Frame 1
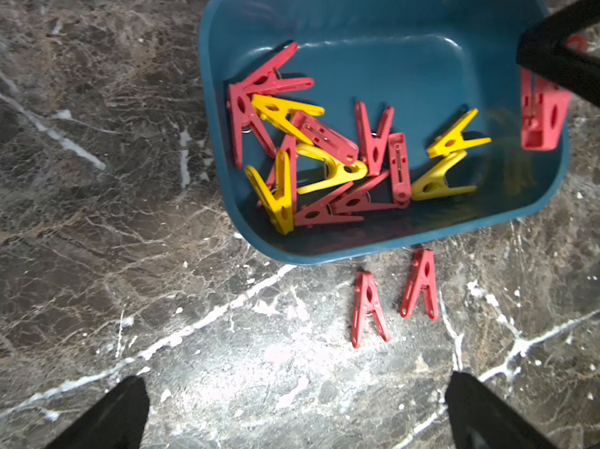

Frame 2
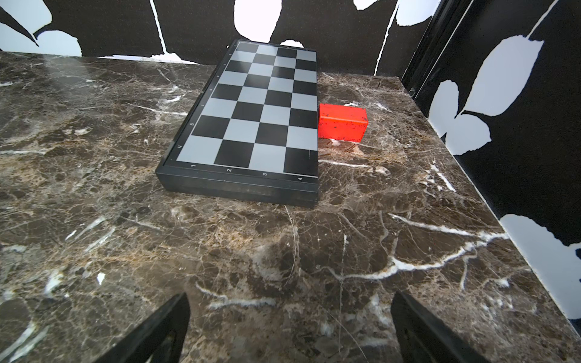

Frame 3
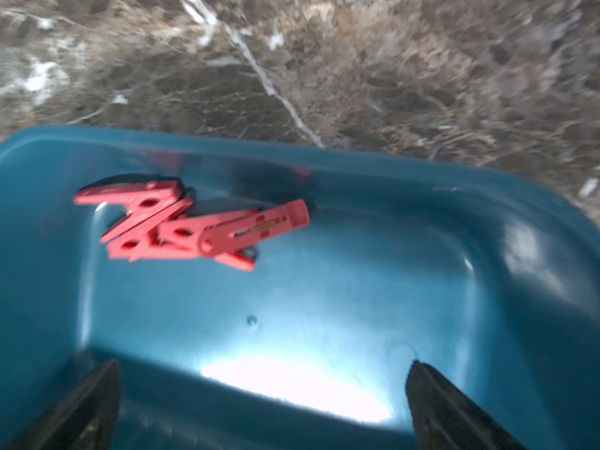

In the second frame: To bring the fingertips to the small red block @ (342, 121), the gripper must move 6.3 centimeters right, 4.4 centimeters up and 18.7 centimeters forward.
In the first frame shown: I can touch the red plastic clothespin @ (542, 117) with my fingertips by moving 13.3 centimeters right, 5.7 centimeters up and 10.6 centimeters forward.
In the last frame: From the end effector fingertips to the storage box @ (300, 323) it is 6.9 centimeters.
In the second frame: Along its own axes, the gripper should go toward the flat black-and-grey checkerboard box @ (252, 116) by 4.1 centimeters left and 5.1 centimeters up.
